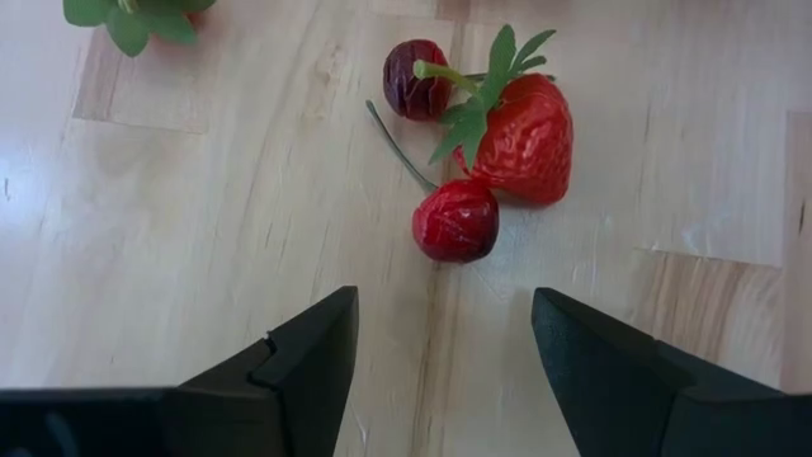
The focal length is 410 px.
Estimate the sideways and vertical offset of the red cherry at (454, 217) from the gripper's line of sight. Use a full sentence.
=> The planar move that aligns the end effector with the red cherry at (454, 217) is 0.1 inches to the right and 0.9 inches up.
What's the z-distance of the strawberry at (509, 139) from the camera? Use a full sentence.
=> The camera depth at the strawberry at (509, 139) is 3.9 inches.
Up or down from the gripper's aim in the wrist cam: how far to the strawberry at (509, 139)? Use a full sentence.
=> Seen from the wrist camera, the strawberry at (509, 139) sits off the gripper axis vertically, at 1.7 inches up.
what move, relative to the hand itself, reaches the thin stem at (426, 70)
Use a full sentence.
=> To touch the thin stem at (426, 70), the robot must shift its gripper 0.2 inches to the left, 2.3 inches up and 0.2 inches forward.
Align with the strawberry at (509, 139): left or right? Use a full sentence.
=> For alignment with the strawberry at (509, 139), the direction of travel is right.
